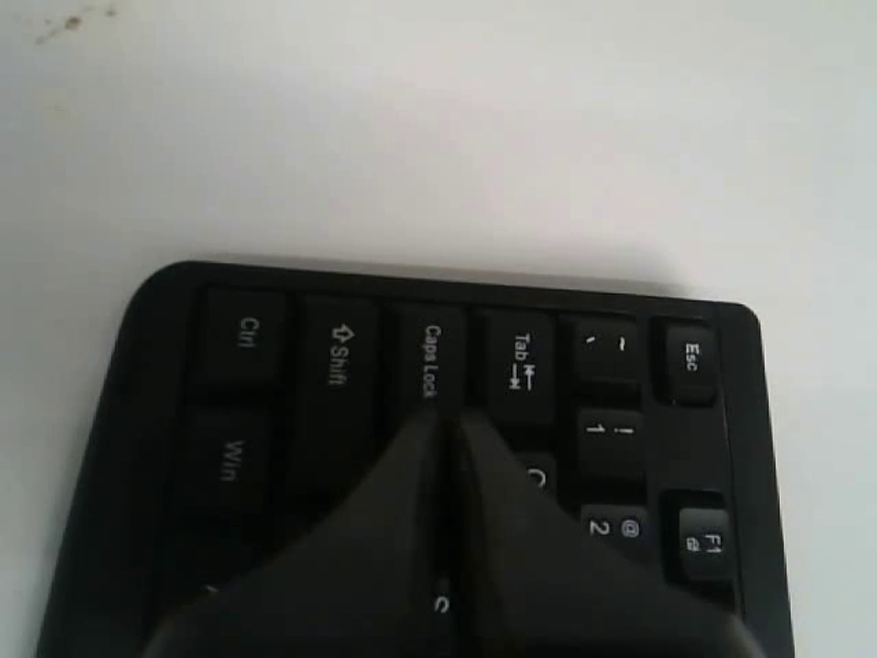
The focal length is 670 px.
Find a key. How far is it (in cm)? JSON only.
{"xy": [333, 448], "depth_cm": 13.1}
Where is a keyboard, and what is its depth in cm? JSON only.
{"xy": [261, 387], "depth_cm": 13.3}
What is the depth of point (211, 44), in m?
0.173
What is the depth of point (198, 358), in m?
0.134
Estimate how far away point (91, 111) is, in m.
0.163
